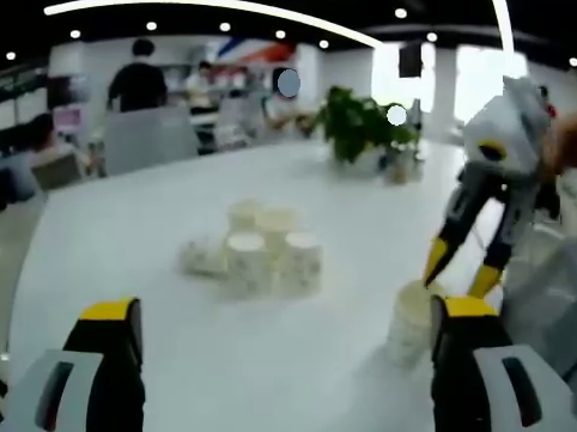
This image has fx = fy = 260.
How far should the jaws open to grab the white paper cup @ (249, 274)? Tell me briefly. Just about 0.059 m.
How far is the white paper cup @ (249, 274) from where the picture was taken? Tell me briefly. About 0.340 m from the camera.
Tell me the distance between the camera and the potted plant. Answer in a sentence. It's roughly 0.757 m from the lens.
